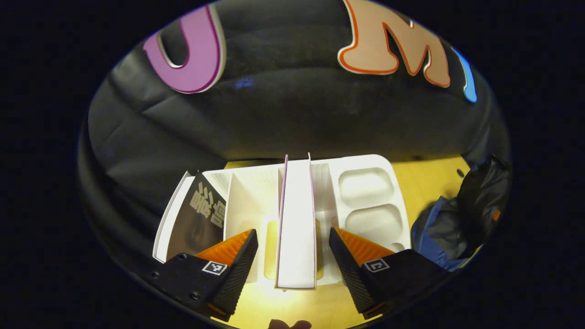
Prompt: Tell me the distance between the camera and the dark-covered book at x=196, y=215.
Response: 6.7 inches

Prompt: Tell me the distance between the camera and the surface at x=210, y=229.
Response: 7.7 inches

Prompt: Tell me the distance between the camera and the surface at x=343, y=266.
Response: 3.5 inches

